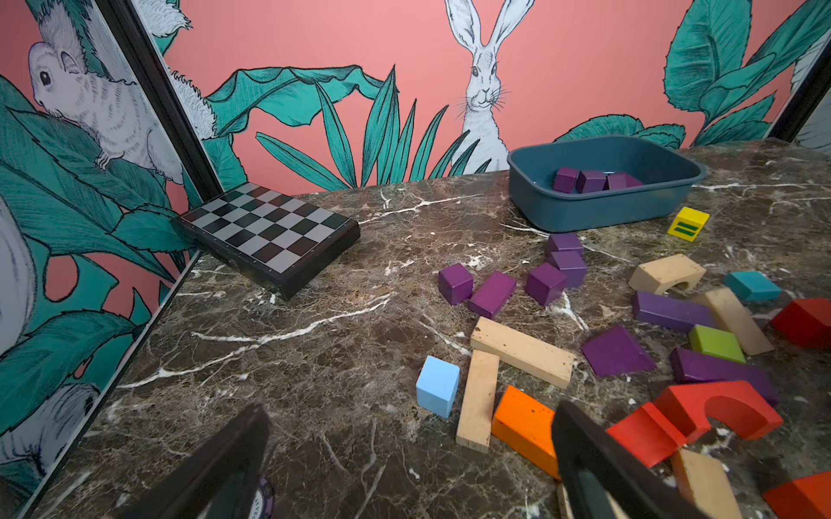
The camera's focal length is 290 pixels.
Q: Comparing closeness to the camera, which of these claims is accurate: the orange block at <523, 418> is nearer or the purple cube at <454, 276> is nearer?
A: The orange block is nearer
Q: If rows were numbered upward starting from the bottom edge, which of the purple cube at <454, 276> or the orange block at <523, 418> would be in a higher-numbered row?
A: The purple cube
Q: In a y-up frame laid over the photo, is the y component of the offset vector from the orange block at <523, 418> toward the purple cube at <454, 276> positive or negative?
A: Positive
Q: To approach the purple cube at <454, 276> from its side facing toward the gripper, should you come in from the right or left, in the camera's view?
A: Left
